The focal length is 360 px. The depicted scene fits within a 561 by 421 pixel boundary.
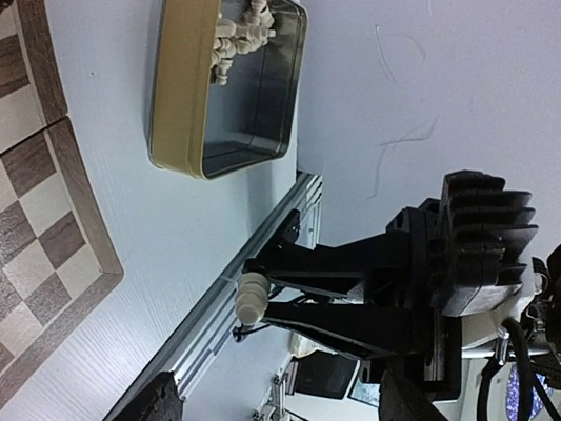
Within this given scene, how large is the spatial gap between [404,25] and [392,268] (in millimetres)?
449

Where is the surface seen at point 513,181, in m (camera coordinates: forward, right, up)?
(0.534, 0.405, 0.049)

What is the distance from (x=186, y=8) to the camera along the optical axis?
0.804ft

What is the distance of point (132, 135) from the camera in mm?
272

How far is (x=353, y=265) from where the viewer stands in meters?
0.163

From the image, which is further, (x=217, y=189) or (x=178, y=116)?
(x=217, y=189)

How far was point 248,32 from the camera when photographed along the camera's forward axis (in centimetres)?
31.8

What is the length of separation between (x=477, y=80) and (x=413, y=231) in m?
0.435

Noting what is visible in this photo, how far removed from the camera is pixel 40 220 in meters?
0.187

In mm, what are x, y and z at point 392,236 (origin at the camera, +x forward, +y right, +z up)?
(163, 52, -12)

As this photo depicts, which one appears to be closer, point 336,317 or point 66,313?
point 336,317

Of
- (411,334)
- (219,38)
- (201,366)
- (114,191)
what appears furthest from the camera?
(201,366)

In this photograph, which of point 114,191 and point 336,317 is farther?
point 114,191

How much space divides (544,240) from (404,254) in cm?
61.1

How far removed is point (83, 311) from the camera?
237 millimetres

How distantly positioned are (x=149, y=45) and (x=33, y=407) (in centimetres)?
31.8

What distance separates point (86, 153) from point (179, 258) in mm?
179

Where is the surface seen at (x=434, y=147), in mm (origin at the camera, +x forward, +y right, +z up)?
(563, 260, 105)

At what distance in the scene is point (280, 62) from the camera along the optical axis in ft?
1.348

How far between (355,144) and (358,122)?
44 mm

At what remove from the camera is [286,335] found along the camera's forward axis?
0.874 meters

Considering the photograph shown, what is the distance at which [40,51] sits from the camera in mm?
153

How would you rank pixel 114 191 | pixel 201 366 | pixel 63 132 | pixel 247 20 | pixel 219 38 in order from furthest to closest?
pixel 201 366, pixel 247 20, pixel 219 38, pixel 114 191, pixel 63 132
